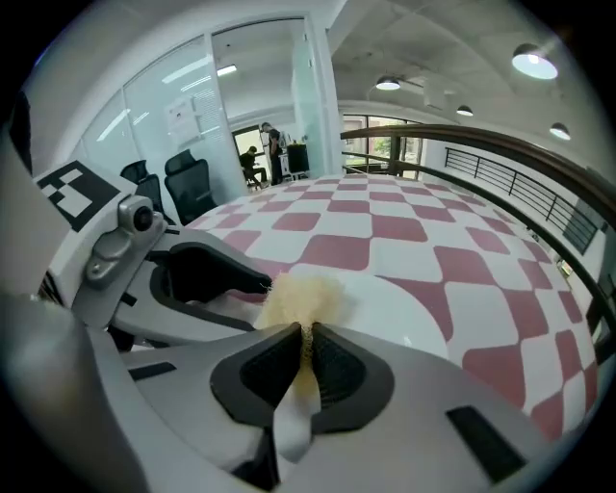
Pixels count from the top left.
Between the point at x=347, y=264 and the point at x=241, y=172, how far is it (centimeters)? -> 145.9 centimeters
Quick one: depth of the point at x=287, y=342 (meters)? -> 0.084 meters
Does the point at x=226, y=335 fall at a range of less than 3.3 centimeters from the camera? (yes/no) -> no
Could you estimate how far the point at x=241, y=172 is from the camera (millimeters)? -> 1209 millimeters
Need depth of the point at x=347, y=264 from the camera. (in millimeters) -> 166 millimeters
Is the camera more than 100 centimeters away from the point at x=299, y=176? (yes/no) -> yes
